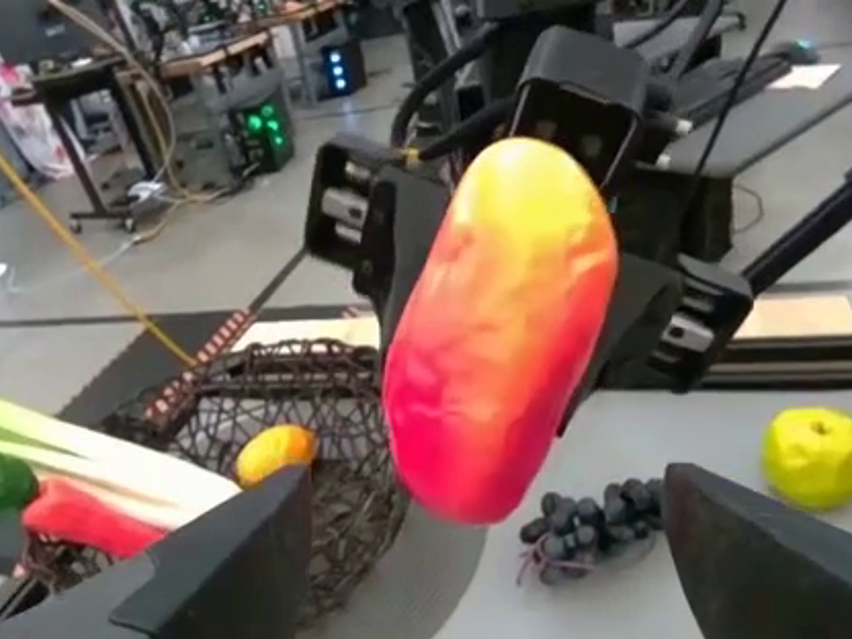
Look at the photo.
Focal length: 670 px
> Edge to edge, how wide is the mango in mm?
56
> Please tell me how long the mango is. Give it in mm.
113
